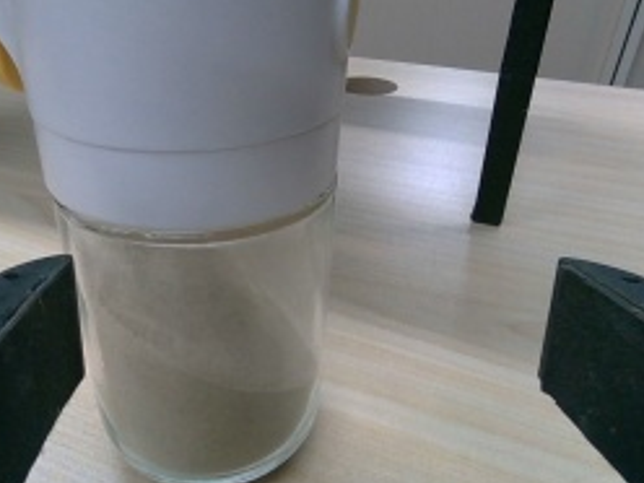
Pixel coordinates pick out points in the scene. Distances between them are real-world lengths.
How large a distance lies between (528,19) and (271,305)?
0.521 feet

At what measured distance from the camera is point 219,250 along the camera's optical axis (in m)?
0.096

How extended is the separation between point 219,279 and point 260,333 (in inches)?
0.70

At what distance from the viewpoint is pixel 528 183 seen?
0.308m

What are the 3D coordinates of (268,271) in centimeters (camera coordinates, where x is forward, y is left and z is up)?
(10.4, 1.0, -0.6)

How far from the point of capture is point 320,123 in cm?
9.7

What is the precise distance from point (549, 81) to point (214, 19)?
45.7 cm

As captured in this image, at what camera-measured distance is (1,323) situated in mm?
67

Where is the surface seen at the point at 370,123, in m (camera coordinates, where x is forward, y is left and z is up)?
(0.376, -0.030, 0.077)

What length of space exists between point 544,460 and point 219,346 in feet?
0.324

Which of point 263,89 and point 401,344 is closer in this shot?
point 263,89

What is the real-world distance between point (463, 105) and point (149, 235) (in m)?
0.359

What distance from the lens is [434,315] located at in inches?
8.10

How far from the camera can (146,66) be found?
7.7 centimetres

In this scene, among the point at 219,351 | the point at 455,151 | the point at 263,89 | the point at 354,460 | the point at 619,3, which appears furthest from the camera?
the point at 619,3

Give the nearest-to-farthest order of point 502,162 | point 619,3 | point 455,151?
point 502,162 → point 455,151 → point 619,3

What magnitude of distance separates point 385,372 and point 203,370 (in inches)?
3.25

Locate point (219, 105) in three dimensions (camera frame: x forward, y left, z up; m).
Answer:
(0.083, 0.015, 0.020)

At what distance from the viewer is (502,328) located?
7.99 inches

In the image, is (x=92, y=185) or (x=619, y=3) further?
(x=619, y=3)

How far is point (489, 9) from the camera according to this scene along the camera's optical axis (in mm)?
1350

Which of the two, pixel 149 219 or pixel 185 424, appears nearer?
pixel 149 219

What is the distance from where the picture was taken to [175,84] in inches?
3.12
